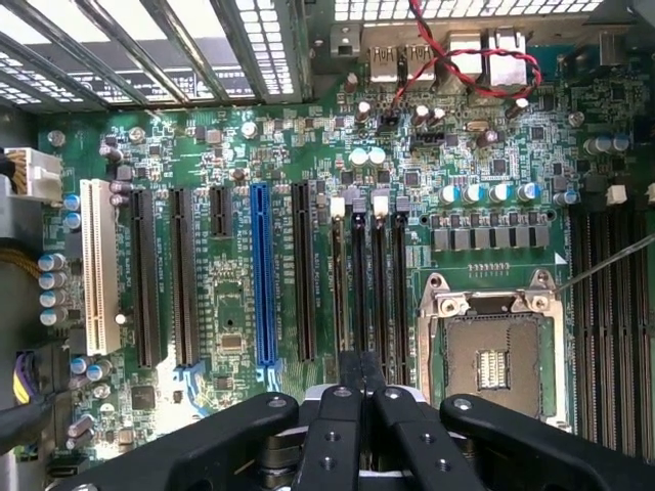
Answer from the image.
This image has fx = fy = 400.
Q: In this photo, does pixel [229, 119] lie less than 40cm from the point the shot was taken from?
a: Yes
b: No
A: a
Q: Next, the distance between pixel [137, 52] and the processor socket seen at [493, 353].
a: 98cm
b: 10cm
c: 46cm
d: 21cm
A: d
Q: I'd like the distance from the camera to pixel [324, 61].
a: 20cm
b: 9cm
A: a
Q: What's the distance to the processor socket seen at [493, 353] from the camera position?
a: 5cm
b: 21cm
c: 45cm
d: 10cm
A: b
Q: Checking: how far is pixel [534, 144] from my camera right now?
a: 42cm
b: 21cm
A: b
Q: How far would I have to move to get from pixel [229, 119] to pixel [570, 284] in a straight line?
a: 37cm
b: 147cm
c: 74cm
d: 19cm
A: d
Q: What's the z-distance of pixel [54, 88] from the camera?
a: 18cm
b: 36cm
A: a
